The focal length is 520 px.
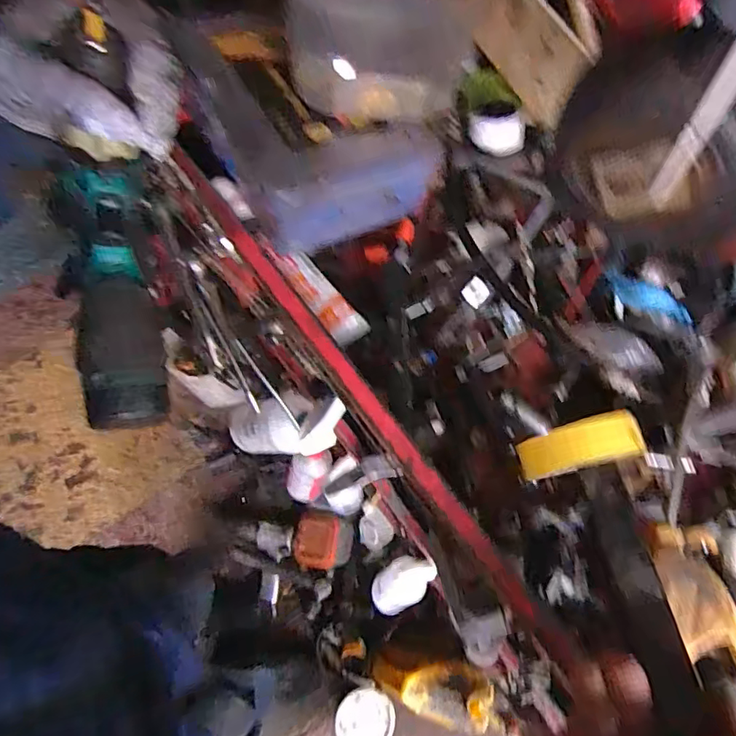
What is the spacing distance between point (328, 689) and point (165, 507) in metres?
0.598

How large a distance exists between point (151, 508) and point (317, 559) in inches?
18.06

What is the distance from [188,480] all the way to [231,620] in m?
0.356

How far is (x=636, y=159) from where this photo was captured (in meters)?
0.160

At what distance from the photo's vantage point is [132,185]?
0.379 metres

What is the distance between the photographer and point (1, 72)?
289 millimetres

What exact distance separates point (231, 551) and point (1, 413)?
2.452 ft

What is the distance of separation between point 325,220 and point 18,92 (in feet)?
0.549

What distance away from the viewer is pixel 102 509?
1.416m

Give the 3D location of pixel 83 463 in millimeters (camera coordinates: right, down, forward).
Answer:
(-730, 252, 1462)

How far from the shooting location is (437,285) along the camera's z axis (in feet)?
1.169

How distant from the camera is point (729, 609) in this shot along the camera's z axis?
25.7 centimetres

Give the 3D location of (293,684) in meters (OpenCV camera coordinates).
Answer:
(-0.157, 0.702, 1.171)

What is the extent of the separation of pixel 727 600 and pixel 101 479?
1.477m

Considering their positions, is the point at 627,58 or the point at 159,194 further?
the point at 159,194

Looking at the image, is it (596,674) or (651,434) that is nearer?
(596,674)

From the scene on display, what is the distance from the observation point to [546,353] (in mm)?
343

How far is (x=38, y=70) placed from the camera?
289 millimetres

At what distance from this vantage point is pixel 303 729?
1.200 metres

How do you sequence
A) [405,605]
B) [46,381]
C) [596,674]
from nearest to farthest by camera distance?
[596,674] → [405,605] → [46,381]

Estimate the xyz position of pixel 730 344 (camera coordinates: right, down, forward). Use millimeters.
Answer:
(232, -15, 307)

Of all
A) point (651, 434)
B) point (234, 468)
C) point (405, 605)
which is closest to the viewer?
point (651, 434)

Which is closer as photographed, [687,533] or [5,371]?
[687,533]
